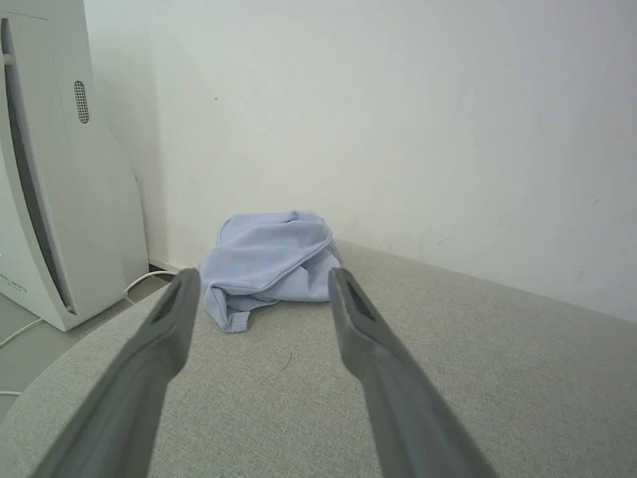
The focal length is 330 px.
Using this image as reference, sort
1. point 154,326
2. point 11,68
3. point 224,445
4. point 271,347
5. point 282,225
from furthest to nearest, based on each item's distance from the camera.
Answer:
point 11,68 → point 282,225 → point 271,347 → point 224,445 → point 154,326

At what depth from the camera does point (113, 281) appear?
88.8cm

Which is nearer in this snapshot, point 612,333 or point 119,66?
point 612,333

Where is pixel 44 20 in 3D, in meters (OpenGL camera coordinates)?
(-0.525, 0.423, -0.537)

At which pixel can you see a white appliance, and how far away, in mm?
(25, 172), 609 mm

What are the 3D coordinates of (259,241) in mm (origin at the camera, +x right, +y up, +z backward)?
(-72, -3, -392)

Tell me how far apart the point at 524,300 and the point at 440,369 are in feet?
0.73

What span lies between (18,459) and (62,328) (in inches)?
28.97

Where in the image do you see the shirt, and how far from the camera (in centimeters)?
(267, 262), 36.9 centimeters

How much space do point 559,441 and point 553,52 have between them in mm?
537

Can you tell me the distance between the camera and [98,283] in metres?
0.84

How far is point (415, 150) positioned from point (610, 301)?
0.43 m

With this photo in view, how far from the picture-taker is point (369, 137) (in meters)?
0.67

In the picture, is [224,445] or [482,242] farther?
[482,242]

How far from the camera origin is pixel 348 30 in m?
0.61

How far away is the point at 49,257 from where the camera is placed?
715 millimetres

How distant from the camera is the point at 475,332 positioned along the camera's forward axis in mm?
365

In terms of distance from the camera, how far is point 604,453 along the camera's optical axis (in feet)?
0.83

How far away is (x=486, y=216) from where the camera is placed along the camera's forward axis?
0.64 m
